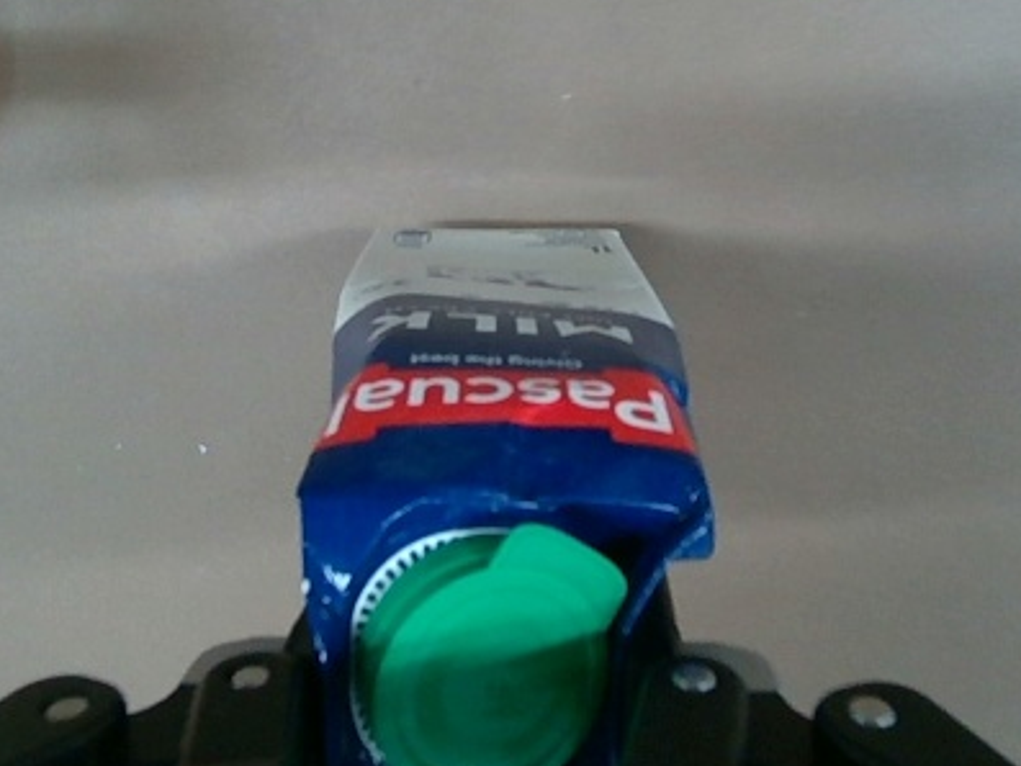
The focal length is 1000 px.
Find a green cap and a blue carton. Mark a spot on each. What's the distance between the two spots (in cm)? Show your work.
Green cap: at (484, 659), depth ≈ 11.8 cm
Blue carton: at (497, 481), depth ≈ 12.0 cm
Offset in the image plane ≈ 2.1 cm
Depth offset = 12.0 - 11.8 = 0.2 cm
Straight-line distance = √(offset in the image plane² + depth offset²) = √(2.1² + 0.2²) = 2.1 cm
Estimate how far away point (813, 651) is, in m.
0.363
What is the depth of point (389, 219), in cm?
33.6
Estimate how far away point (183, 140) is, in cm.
33.3
